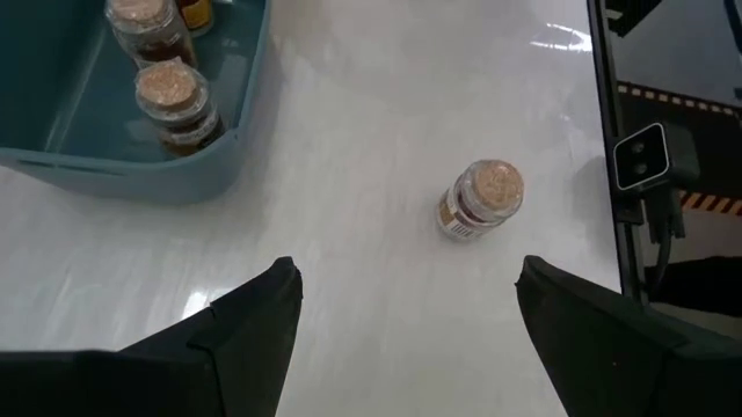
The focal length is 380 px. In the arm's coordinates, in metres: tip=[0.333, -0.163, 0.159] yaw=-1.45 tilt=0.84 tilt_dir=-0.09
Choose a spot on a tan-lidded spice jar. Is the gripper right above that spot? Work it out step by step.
Tan-lidded spice jar: at (482, 198)
Going straight down, the gripper lands at: (344, 339)
Gap right in the image ~ 0.069 m
Gap up in the image ~ 0.071 m
Image right, in the arm's axes = (cos(yaw), sin(yaw)) = (cos(-1.45), sin(-1.45)) = (0.121, -0.993)
Image up, in the arm's axes = (-sin(yaw), cos(yaw)) = (0.993, 0.121)
Move = gap right * image right + gap up * image up = 0.069 * (0.121, -0.993) + 0.071 * (0.993, 0.121) = (0.079, -0.060) m
Target = tip + move = (0.333, -0.163) + (0.079, -0.060) = (0.412, -0.223) m
Length of the move = sqrt(0.079**2 + (-0.060)**2) = 0.099 m
Lined up (within 0.02 m)? 0.099 >= 0.02, so no
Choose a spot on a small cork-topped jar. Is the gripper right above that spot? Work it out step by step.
Small cork-topped jar: at (174, 99)
Going straight down, the gripper lands at: (344, 339)
Gap right in the image ~ -0.102 m
Gap up in the image ~ 0.108 m
Image right, in the arm's axes = (cos(yaw), sin(yaw)) = (cos(-1.45), sin(-1.45)) = (0.121, -0.993)
Image up, in the arm's axes = (-sin(yaw), cos(yaw)) = (0.993, 0.121)
Move = gap right * image right + gap up * image up = -0.102 * (0.121, -0.993) + 0.108 * (0.993, 0.121) = (0.095, 0.114) m
Target = tip + move = (0.333, -0.163) + (0.095, 0.114) = (0.428, -0.049) m
Length of the move = sqrt(0.095**2 + 0.114**2) = 0.148 m
Lined up (within 0.02 m)? 0.148 >= 0.02, so no
